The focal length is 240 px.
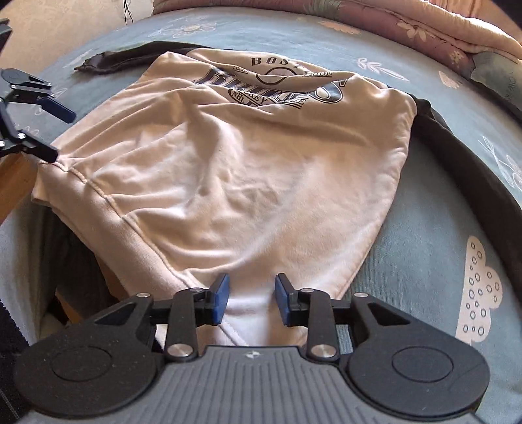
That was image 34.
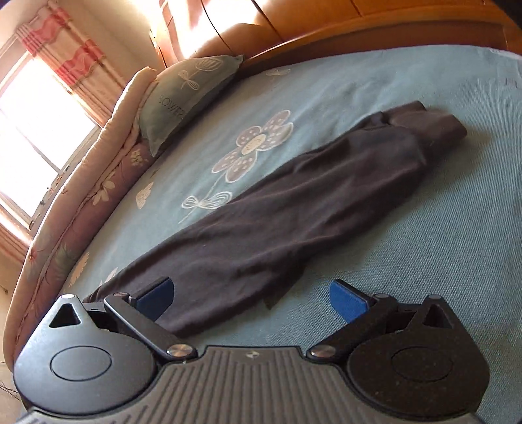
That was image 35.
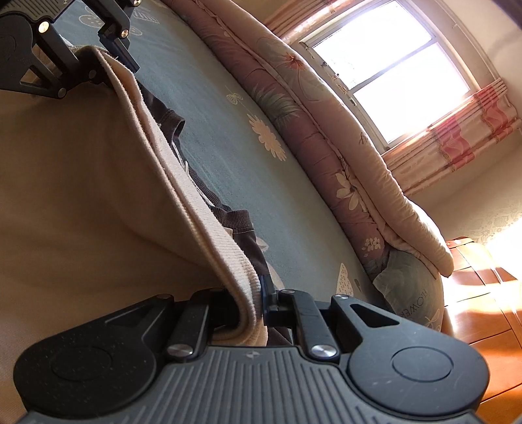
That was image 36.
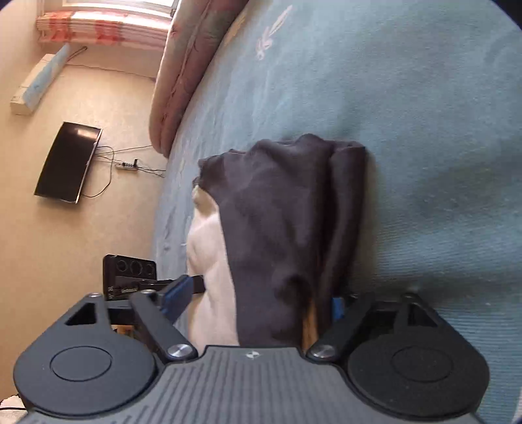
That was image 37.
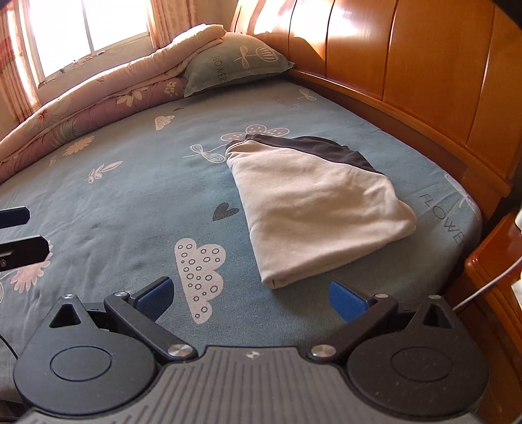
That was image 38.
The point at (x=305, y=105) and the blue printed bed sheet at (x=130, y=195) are 557 mm apart.
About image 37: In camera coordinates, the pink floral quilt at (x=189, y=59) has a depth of 817 mm.
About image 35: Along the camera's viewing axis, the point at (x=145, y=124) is 705 mm out.
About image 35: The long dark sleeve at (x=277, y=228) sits 208 mm from the camera.
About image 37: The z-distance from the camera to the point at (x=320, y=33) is 176 mm.
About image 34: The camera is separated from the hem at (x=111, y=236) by 180 mm.
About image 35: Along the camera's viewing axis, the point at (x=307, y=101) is 343 mm out.
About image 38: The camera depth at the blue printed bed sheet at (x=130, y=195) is 448 mm.
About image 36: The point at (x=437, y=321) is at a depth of 578 mm.
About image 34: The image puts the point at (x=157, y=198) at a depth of 199 mm.
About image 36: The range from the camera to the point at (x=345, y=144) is 667 mm.
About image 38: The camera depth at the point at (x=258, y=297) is 275 mm.
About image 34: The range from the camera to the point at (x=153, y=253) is 170 mm.
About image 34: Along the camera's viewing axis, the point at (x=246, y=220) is 193 mm out.
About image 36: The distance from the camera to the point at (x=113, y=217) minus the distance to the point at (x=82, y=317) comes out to 29 mm.
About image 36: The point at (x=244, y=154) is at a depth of 428 mm.
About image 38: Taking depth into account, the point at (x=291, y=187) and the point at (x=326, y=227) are 76 mm apart.
